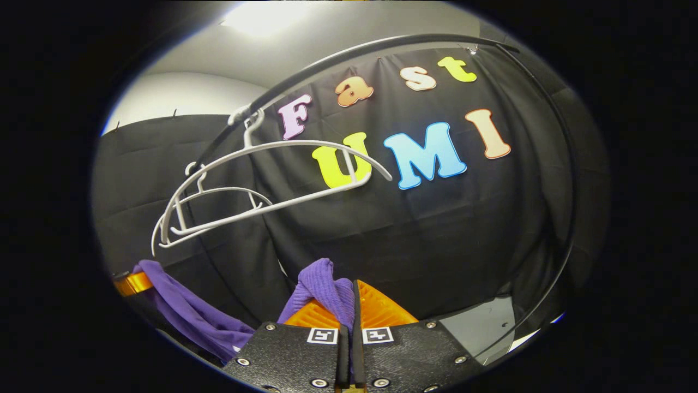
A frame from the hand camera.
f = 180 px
Please estimate how far the surface at (372, 277) lies from the surface at (375, 129).
A) 87.0 cm B) 54.4 cm C) 34.0 cm D) 21.3 cm
A
Give the range difference of the surface at (269, 114) relative to the surface at (257, 243).
A) 9.3 cm B) 14.3 cm
B
Under 130 cm from the camera, the surface at (229, 253)?
A) Yes B) No
A
I'd like to know the distance between the surface at (257, 243) and the surface at (269, 114).
A) 48.3 cm B) 101.4 cm C) 10.9 cm D) 23.0 cm
B
How far apart, point to point, are the surface at (498, 216) and the surface at (229, 253)?
A) 139.4 cm B) 197.4 cm
A
Is the surface at (375, 129) less than 50 cm out from the lens?
A) No B) Yes
A
Find the depth of the surface at (372, 277).
A) 41.9 cm B) 167.9 cm C) 83.9 cm
C
Need depth of the surface at (409, 277) from the camera.
A) 78.2 cm B) 118.2 cm
A
